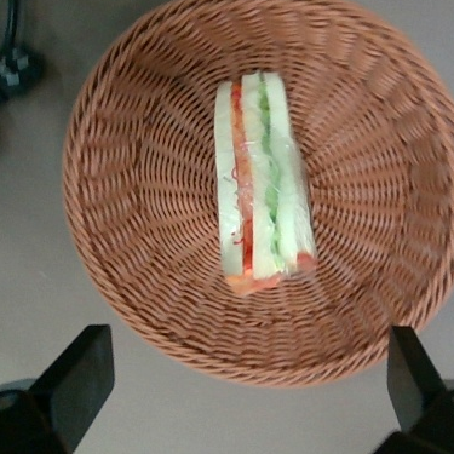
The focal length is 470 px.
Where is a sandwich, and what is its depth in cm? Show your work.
Location: (262, 182)
Edge pixels: (216, 188), (304, 175)
Apparent size = sqrt((304 - 216)**2 + (188 - 175)**2) = 89 px
Real size ~ 5.5 cm
Distance from the camera = focal length * real size / apparent size = 470 * 5.5 / 89 = 29.0 cm
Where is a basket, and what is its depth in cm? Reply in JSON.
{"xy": [394, 127], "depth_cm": 34.8}
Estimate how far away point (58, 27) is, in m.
0.370
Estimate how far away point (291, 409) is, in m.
0.432
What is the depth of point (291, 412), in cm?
43.2
